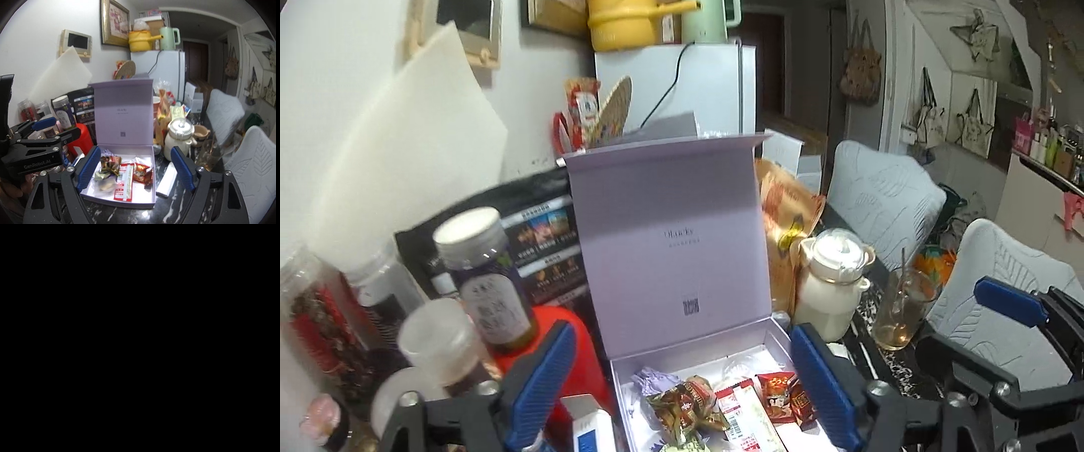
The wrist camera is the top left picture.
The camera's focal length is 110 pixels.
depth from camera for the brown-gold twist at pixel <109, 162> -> 31.2 centimeters
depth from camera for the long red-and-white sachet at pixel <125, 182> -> 28.6 centimeters
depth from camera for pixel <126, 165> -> 34.5 centimeters
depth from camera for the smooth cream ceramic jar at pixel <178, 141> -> 31.2 centimeters
